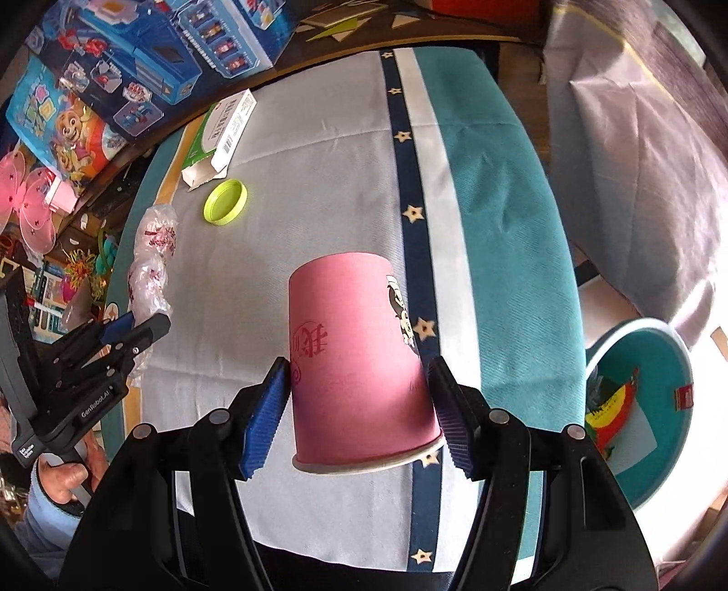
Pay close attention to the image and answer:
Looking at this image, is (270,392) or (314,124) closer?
(270,392)

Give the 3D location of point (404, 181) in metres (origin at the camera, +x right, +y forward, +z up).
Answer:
(0.037, 0.220, 0.094)

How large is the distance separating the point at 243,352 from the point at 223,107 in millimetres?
341

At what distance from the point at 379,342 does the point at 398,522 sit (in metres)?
0.157

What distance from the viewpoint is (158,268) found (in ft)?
0.601

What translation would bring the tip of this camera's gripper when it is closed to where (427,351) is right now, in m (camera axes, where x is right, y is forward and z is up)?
(0.044, 0.050, -0.002)

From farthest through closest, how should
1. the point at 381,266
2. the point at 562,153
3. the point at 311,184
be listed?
the point at 562,153 > the point at 311,184 > the point at 381,266

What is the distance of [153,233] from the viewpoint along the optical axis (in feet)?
0.635

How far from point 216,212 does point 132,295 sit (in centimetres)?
13.9

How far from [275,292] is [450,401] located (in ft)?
0.572

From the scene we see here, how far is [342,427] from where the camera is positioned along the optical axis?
0.280ft

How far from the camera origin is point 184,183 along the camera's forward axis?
0.316 metres

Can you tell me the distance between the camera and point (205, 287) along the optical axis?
248mm

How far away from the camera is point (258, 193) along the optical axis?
26.2 centimetres

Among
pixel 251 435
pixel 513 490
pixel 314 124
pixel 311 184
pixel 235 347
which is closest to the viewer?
pixel 513 490

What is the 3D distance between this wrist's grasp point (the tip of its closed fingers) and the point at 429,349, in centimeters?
6.7

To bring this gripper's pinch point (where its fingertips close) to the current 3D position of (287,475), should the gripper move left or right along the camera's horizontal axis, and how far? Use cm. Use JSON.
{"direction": "left", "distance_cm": 5.8}

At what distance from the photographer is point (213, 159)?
26.3 cm

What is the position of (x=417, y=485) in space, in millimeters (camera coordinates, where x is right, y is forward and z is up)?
(39, 156, -132)

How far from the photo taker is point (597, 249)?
0.295 metres

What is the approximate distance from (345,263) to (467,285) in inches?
4.23

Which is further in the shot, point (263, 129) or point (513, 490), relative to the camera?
point (263, 129)

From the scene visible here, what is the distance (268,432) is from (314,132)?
289mm

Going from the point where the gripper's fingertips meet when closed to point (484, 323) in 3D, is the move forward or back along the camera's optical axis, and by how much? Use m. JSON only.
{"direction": "forward", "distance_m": 0.045}

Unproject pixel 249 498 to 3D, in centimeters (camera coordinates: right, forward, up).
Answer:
(-9.6, 17.9, -17.8)

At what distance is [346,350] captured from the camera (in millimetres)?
97

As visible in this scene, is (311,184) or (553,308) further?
(311,184)
